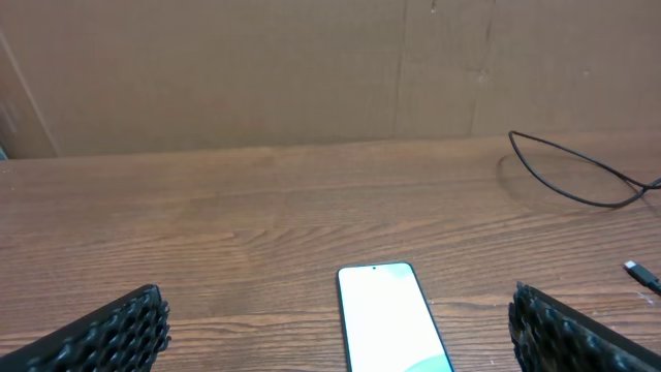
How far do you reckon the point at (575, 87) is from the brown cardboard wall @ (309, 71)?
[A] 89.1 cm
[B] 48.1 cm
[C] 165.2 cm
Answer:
B
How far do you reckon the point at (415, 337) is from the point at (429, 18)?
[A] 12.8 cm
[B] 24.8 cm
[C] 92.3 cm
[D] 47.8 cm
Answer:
D
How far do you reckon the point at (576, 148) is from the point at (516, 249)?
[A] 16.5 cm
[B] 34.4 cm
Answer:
B
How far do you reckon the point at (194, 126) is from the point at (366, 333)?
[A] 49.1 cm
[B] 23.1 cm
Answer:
A
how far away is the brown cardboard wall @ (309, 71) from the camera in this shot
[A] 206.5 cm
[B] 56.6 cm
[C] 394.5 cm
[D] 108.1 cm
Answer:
B
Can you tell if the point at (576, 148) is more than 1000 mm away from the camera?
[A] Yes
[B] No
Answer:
B
